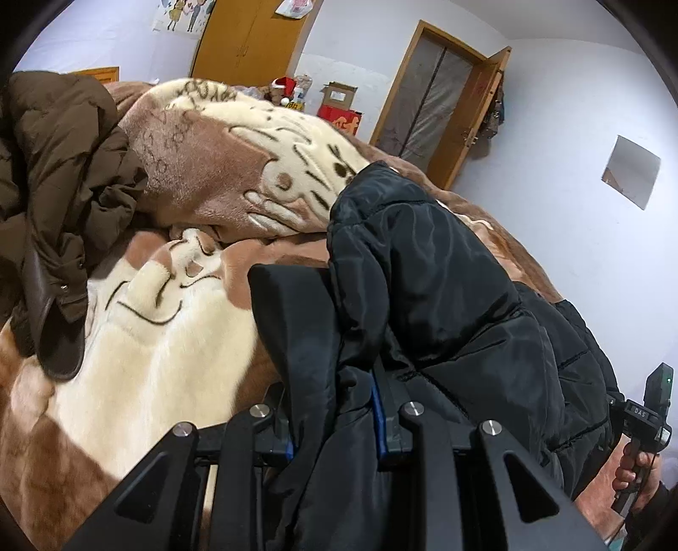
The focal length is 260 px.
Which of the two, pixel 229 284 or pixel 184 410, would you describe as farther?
pixel 229 284

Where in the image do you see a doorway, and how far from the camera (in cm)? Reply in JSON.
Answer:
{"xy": [432, 88], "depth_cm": 209.4}

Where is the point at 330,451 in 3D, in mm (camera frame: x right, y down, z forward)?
(-1, 47, 65)

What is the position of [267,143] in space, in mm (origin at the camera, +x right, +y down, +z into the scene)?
(-114, -249, 380)

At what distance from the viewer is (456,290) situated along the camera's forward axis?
0.330 ft

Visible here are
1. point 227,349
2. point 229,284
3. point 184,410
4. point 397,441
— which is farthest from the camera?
point 229,284

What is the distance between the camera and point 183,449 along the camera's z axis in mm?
53

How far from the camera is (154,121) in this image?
0.290 m

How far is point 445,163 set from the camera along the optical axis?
212.7cm

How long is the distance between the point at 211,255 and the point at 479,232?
0.896 metres

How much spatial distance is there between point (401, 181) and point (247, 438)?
13.8cm

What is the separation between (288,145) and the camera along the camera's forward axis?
40.5 centimetres

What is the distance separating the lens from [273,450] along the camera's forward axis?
0.062 meters

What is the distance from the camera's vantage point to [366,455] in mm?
65

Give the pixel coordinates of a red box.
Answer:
(339, 121)

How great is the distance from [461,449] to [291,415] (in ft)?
0.176

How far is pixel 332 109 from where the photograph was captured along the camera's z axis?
1.982 meters

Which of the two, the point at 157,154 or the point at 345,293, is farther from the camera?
the point at 157,154

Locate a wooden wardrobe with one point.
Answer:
[250, 43]

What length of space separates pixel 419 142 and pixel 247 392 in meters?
3.145
